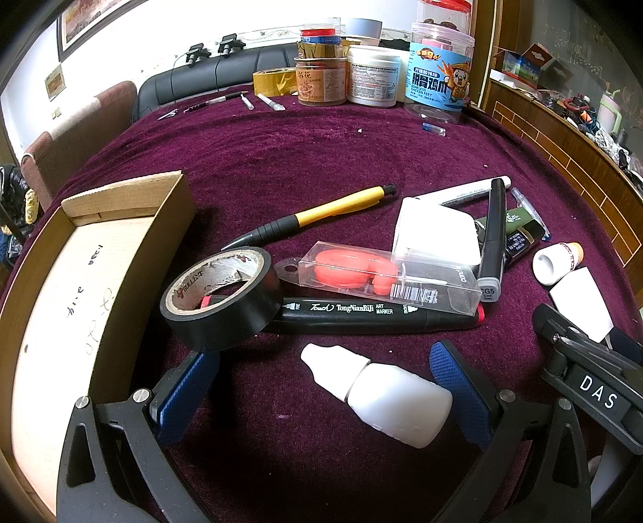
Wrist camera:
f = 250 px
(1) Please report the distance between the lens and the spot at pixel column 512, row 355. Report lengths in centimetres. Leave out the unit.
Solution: 10.3
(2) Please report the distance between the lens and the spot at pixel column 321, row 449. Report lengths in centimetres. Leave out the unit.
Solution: 8.4
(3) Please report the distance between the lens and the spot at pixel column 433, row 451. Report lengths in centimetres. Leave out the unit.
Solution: 8.0
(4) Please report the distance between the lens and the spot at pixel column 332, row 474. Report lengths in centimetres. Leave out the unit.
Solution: 7.7
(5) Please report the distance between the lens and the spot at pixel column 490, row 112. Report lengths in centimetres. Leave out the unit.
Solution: 85.7
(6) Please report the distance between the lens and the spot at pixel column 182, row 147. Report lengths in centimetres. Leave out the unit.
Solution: 25.3
